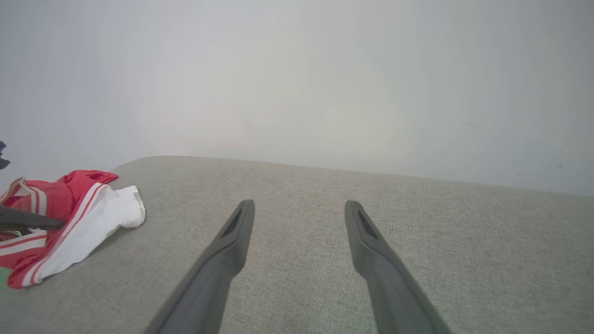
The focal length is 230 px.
Question: For this photo, is the spot at pixel (500, 112) or the spot at pixel (481, 312) closer to the camera? Reply in plain English.
Answer: Looking at the spot at pixel (500, 112) and the spot at pixel (481, 312), the camera sits closer to the spot at pixel (481, 312).

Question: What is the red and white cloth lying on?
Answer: A grey, carpet-like surface

Question: For this image, determine the depth of the spot at pixel (494, 208). Reply in plain English.
Answer: Along the camera's viewing axis, the spot at pixel (494, 208) is 233 millimetres out.

Question: How far is the pale wall located at (297, 70) away from the spot at pixel (494, 208)? Reply in plain English.
Answer: distance from the pale wall located at (297, 70) to the spot at pixel (494, 208) is roughly 339 millimetres

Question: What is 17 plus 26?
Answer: 43

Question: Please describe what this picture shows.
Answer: A mostly empty grey surface stretches out in front of a plain, pale wall. A crumpled red and white cloth lies at the left edge, with something dark in front of it. Two grey gripper fingers reach in from the bottom of the view.

